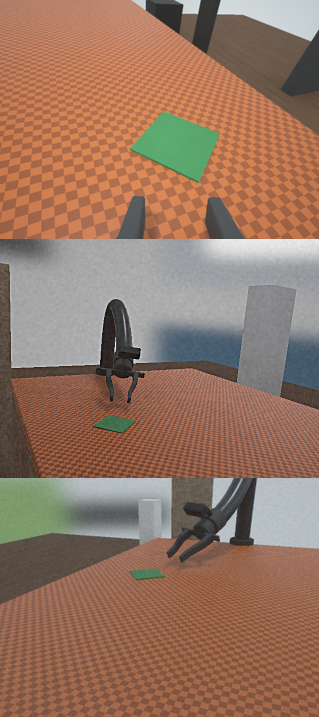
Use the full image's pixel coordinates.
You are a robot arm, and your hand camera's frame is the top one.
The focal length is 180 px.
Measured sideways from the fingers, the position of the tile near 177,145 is 0.8 cm right.
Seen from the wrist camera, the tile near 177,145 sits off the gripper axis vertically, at 1.2 cm up.
